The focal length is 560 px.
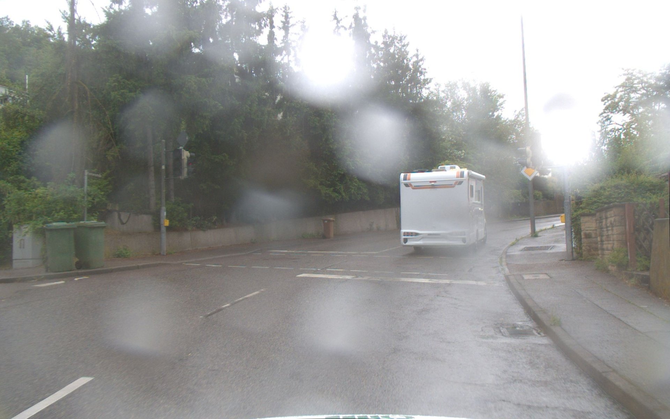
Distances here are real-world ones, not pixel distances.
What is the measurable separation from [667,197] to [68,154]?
1499cm

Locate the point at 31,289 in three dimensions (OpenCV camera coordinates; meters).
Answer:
(-5.72, 1.46, 10.42)

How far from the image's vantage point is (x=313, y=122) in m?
28.0

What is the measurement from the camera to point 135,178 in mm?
20104

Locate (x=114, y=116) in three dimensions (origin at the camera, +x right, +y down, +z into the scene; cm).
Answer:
(-750, -281, 1866)

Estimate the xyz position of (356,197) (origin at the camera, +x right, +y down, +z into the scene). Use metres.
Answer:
(0.84, -0.44, 30.37)

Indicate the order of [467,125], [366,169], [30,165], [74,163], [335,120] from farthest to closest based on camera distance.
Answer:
[467,125] > [366,169] > [335,120] > [30,165] > [74,163]

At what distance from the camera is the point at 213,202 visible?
70.8 ft

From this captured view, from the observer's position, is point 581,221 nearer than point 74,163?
Yes

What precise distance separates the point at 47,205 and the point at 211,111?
18.5 feet

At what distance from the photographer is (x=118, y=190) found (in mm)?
19747

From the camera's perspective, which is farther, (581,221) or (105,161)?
(105,161)

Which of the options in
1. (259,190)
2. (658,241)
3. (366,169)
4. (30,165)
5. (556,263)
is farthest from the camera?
(366,169)

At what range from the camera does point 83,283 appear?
37.8ft

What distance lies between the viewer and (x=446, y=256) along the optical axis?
17.7m

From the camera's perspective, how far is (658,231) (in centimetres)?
900

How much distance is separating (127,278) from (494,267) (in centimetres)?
884

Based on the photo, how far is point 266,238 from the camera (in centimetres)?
2471

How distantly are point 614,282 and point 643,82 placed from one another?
5964 cm

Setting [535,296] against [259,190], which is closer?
[535,296]

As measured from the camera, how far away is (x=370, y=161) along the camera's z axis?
32.1m

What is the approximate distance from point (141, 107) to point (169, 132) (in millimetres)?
2875

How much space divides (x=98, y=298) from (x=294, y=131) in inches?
792
